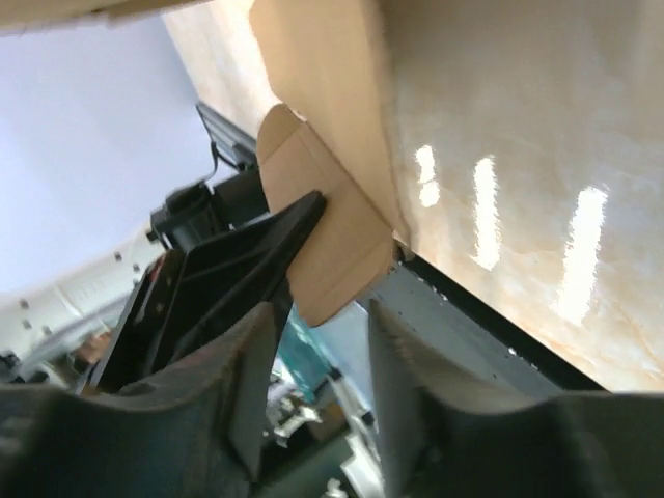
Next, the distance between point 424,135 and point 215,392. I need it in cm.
15.7 cm
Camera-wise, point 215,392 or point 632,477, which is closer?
Point 632,477
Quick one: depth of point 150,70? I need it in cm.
66.8 cm
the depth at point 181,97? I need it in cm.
71.1 cm
